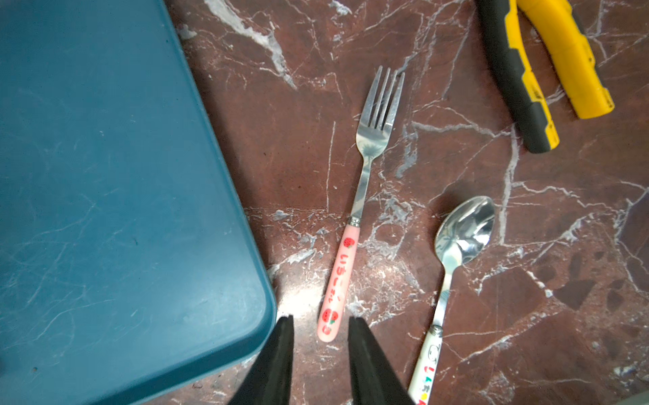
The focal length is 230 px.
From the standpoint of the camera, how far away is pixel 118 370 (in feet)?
0.542

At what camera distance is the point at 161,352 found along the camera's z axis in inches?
6.52

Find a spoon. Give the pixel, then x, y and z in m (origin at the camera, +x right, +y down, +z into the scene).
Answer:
(462,231), at (0.098, 0.020, 0.155)

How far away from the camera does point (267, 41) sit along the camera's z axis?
15.7 centimetres

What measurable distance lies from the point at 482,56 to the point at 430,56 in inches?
1.49

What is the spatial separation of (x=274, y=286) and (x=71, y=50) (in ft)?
0.653

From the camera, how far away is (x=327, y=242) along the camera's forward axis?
170mm

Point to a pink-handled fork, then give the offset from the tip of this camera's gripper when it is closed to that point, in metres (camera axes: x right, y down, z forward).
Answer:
(338, 280), offset (0.013, 0.002, 0.064)

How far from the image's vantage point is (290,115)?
161 mm

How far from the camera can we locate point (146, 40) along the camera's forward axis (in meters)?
0.149

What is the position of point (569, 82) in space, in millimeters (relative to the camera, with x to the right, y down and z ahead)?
(176, -77, 160)

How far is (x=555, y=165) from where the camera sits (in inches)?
6.73

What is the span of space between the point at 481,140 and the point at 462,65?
52mm

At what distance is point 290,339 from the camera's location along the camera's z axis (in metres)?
0.093

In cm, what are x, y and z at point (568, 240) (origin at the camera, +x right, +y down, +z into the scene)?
(19.2, 3.0, 17.6)

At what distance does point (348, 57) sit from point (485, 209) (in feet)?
0.439
